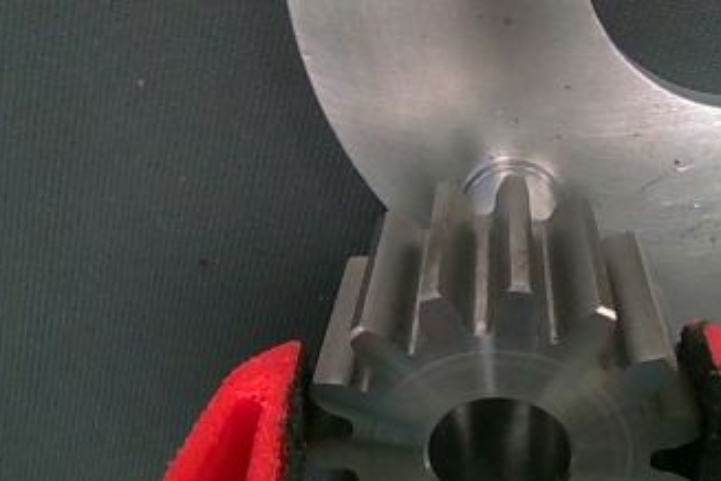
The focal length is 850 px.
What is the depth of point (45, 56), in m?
0.14
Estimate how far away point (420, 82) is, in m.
0.13
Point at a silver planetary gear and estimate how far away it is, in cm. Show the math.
Pixel: (497, 367)
Edge pixels: (337, 416), (673, 354)
Apparent size = √((673 - 337)² + (416 - 354)²) = 342 px
True size ≈ 3.5 cm
Distance from the camera = focal length × true size / apparent size = 850 × 3.5 / 342 = 8.7 cm
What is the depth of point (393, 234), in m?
0.10
